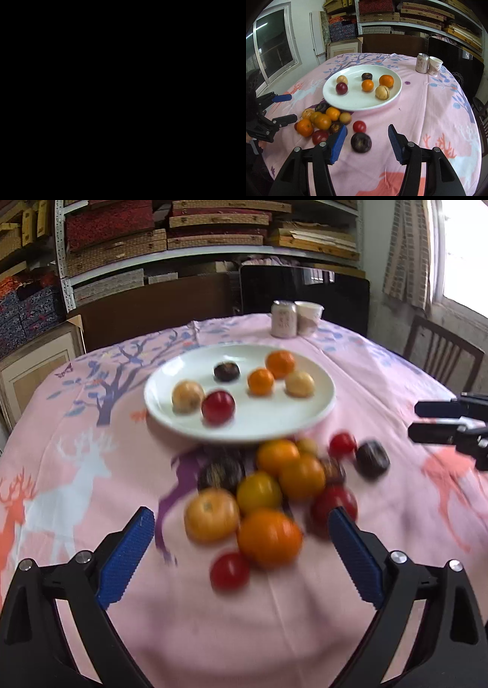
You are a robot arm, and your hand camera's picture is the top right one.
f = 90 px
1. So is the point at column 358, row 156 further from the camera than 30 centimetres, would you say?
No.
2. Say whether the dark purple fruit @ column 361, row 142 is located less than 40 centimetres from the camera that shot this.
Yes.
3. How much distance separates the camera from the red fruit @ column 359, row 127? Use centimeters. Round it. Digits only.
19
